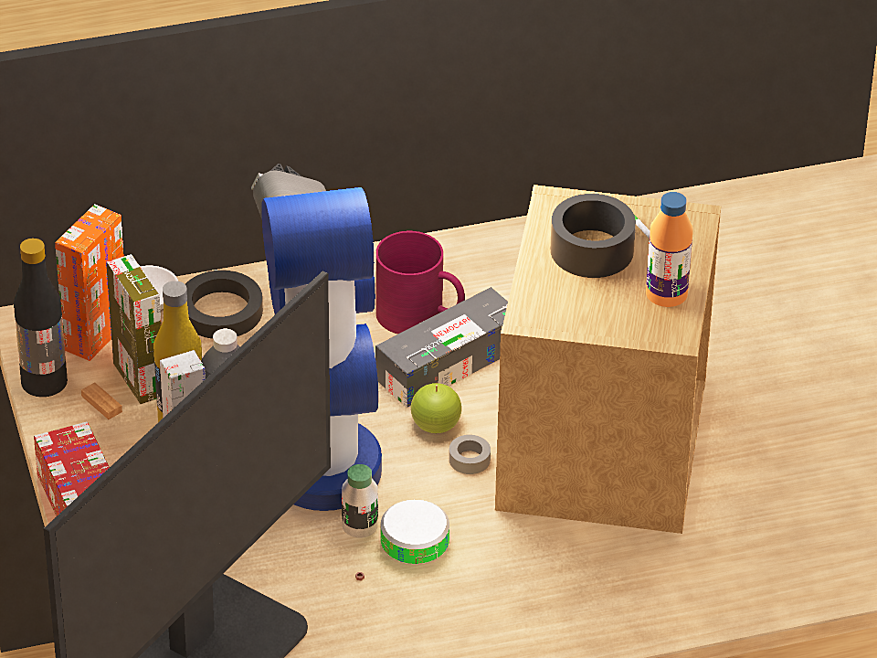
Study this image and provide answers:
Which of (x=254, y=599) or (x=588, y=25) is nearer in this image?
(x=254, y=599)

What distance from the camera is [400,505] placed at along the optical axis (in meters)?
4.198

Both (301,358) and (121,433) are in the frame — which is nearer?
(301,358)

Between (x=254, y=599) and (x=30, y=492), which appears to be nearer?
(x=254, y=599)

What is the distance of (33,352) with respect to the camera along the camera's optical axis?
433.5 centimetres

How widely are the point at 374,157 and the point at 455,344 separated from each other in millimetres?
514

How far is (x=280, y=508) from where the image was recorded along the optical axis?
13.356 feet

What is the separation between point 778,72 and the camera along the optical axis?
4.914 meters

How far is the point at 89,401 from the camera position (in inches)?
172.25

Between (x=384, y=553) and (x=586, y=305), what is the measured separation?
0.404 metres

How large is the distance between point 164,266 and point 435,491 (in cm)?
74.4

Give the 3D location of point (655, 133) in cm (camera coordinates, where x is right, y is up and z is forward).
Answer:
(31.4, 28.3, 492.6)

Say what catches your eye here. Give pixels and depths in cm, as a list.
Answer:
- mug (410, 280): 441.8 cm

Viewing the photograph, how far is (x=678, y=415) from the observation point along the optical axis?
4085 mm

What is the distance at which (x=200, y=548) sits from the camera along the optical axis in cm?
393.5

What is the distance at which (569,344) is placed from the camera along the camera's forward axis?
403.8cm

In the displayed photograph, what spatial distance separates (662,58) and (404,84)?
383 millimetres

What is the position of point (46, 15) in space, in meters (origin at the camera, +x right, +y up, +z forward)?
(-0.747, 0.598, 6.474)
